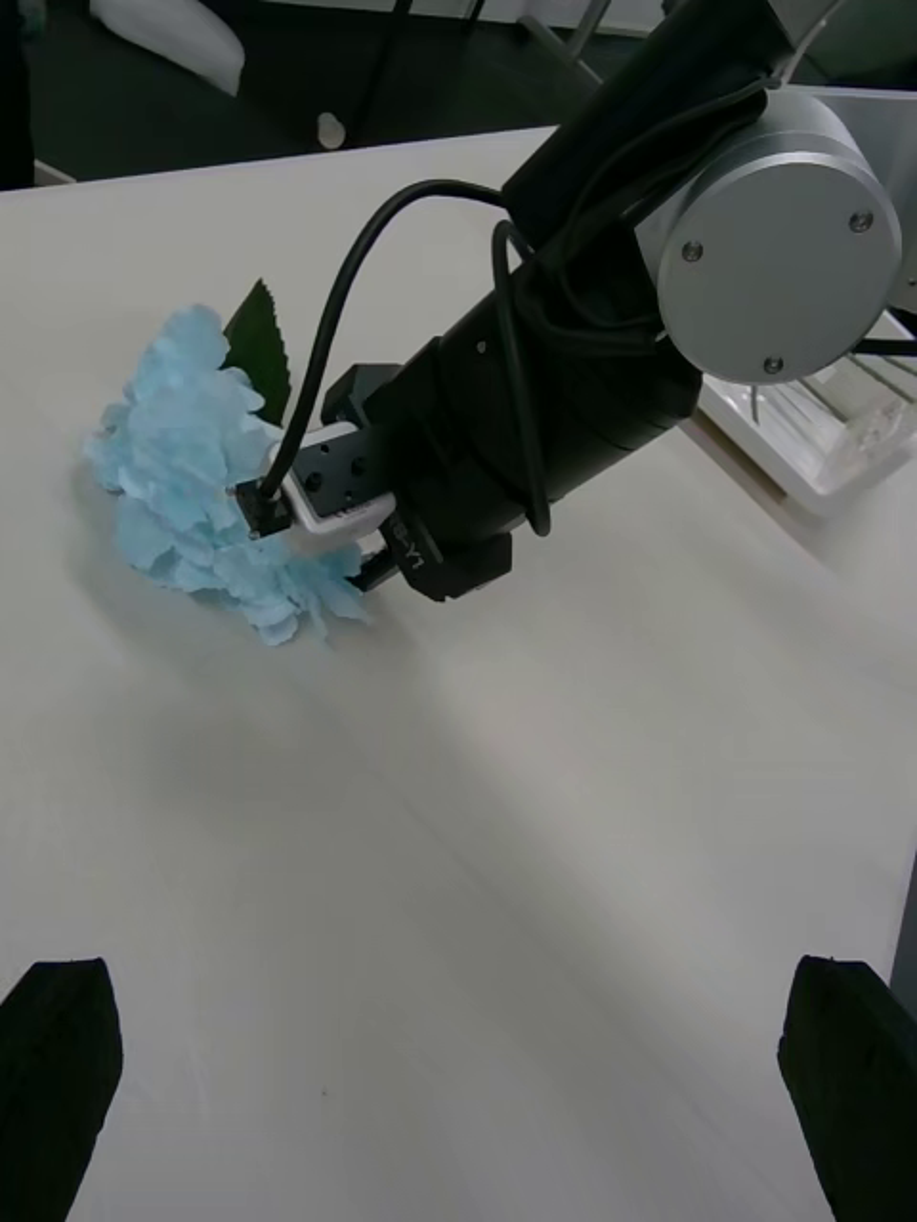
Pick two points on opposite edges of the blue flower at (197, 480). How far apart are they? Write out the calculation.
Physical span ≈ 14.6 cm
Endpoints: (134, 375), (292, 637)
Span in pixels = √((292 - 134)² + (637 - 375)²) = 306 px
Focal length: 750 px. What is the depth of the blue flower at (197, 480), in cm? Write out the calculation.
Distance = focal length × physical span / span in pixels = 750 × 14.6 / 306 = 35.8 cm
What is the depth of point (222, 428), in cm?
33.6
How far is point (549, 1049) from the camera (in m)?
0.342
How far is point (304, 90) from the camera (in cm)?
214.2
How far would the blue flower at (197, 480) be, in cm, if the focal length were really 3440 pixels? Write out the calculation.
Distance = focal length × physical span / span in pixels = 3440 × 14.6 / 306 = 164.1 cm
